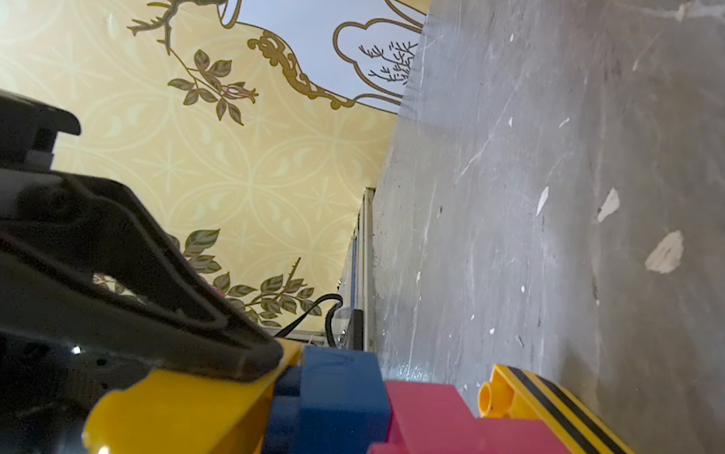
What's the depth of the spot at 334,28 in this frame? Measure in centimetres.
60.2 cm
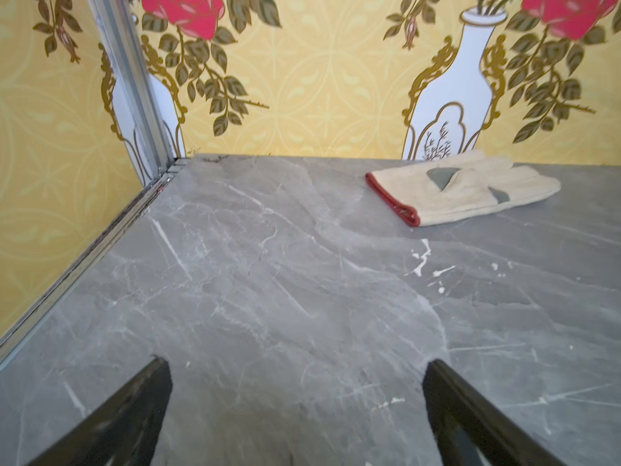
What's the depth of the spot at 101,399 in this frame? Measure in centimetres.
17.8 cm
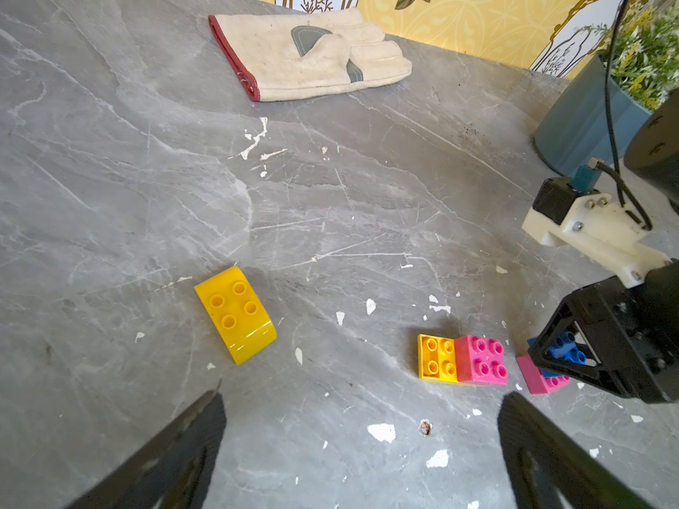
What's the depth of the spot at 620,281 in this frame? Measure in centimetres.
19.3 cm
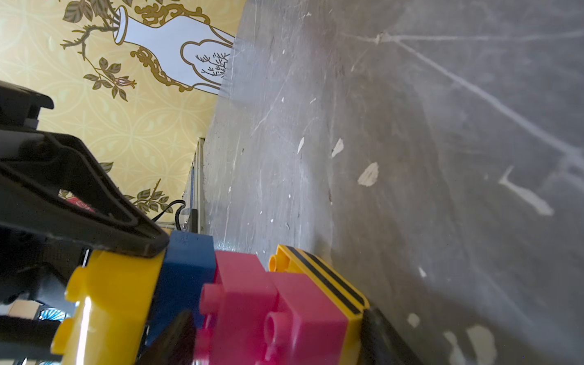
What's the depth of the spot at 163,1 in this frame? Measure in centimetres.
49.6 cm
